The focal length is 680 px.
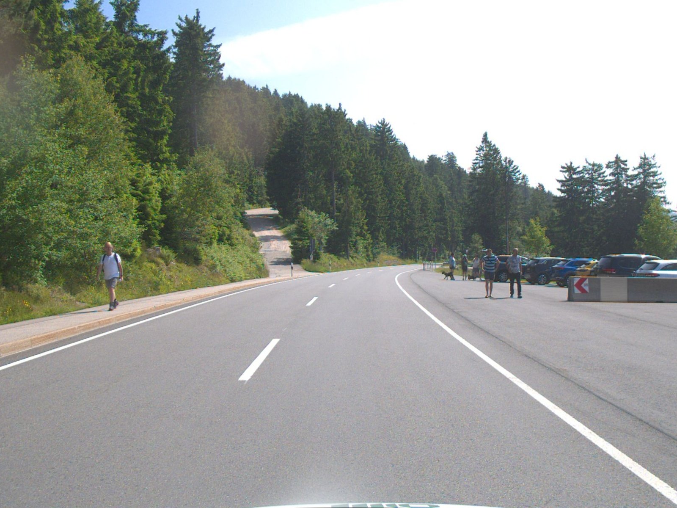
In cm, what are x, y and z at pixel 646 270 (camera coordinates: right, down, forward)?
(1167, 59, 2570)

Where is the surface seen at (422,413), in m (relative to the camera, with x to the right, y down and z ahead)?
(0.81, 1.47, 6.62)

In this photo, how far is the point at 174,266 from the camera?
32551mm

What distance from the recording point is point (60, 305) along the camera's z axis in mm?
19125

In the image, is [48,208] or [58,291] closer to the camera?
[48,208]

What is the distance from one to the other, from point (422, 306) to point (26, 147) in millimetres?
12020

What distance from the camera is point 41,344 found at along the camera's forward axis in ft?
37.5

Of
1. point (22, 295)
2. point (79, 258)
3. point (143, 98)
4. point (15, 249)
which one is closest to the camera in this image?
point (22, 295)

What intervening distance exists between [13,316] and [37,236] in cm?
264

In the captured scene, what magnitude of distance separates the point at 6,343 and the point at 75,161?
1008 centimetres

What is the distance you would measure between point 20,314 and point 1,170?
3.87m

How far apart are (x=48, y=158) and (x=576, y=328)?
14607 mm

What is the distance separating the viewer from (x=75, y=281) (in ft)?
73.5

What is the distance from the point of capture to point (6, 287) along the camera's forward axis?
18.4 m

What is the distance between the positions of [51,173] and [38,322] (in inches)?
203

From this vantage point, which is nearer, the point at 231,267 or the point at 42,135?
the point at 42,135

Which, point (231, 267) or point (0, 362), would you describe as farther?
point (231, 267)

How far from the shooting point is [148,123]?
37.3 m

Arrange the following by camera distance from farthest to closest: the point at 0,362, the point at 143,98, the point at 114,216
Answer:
the point at 143,98 → the point at 114,216 → the point at 0,362

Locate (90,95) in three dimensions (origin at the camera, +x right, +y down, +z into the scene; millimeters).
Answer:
(-8808, -5378, 24364)

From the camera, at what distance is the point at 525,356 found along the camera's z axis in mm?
10467

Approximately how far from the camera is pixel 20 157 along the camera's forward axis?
1826 centimetres

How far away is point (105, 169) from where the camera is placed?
74.2 ft
